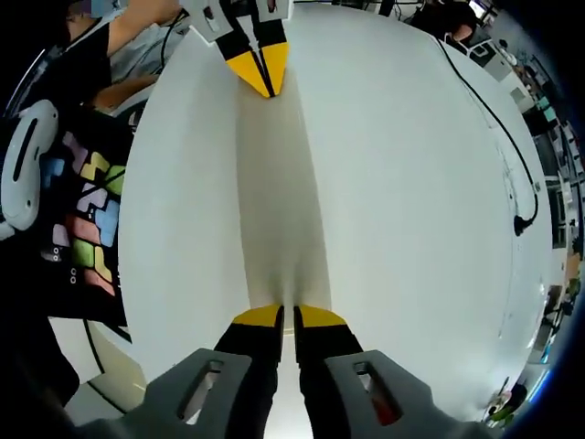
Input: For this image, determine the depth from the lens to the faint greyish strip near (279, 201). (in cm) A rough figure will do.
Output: 13
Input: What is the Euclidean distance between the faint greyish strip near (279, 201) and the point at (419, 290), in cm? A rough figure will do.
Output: 15
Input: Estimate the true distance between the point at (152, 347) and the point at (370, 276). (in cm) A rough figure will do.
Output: 24
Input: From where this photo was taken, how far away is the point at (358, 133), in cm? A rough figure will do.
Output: 17
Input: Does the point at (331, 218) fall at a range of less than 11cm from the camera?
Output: no
